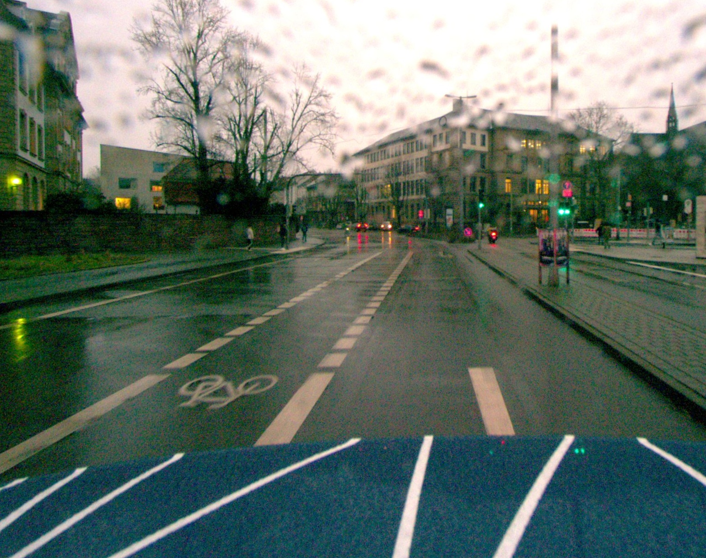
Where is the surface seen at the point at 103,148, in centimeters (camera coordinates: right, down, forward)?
(-4176, -2296, 7938)

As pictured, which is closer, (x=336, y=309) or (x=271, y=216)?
(x=336, y=309)

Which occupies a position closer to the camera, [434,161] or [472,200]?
[472,200]

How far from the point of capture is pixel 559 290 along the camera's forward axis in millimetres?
8731

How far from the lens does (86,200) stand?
24854mm

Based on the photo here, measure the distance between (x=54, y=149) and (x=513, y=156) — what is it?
65.3 m

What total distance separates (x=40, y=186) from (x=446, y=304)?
4235cm

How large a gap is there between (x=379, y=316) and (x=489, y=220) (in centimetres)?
6529

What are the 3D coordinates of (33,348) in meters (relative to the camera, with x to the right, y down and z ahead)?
(-4.61, 0.96, 7.41)

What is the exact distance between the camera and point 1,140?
32.2 m

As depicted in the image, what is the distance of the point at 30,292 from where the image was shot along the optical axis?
12.4 metres

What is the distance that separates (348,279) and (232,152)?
89.4ft

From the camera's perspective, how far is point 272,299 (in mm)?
10553

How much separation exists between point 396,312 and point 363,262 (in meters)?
10.7

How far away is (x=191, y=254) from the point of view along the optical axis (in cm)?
2486

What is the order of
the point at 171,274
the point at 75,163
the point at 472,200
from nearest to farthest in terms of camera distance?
1. the point at 171,274
2. the point at 75,163
3. the point at 472,200

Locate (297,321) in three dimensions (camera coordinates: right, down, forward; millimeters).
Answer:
(-893, 728, 8013)

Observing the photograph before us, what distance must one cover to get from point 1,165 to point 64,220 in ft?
42.4

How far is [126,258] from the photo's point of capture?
2136 cm

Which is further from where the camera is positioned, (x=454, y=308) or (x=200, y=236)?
(x=200, y=236)

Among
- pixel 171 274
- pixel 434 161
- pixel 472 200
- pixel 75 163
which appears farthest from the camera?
pixel 434 161

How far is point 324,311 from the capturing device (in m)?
8.81

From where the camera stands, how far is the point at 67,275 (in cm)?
1553
